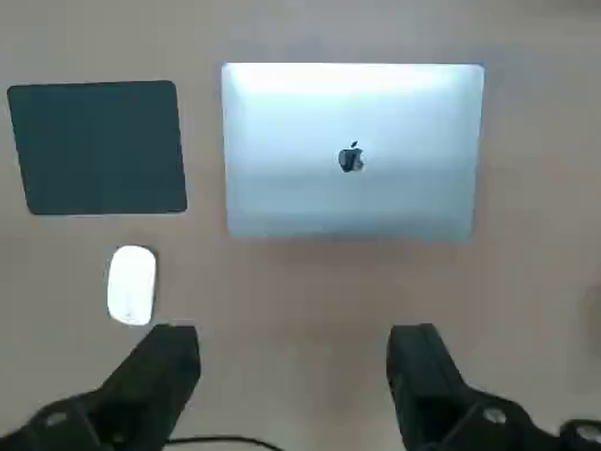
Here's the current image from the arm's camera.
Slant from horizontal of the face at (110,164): 0°
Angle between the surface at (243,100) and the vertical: 88°
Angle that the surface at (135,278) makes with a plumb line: 86°
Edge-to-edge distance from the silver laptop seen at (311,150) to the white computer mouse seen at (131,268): 10 centimetres
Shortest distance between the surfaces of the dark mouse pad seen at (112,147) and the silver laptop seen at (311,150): 5 centimetres
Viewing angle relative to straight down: 17°
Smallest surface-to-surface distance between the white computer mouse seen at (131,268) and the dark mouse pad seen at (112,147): 4 centimetres
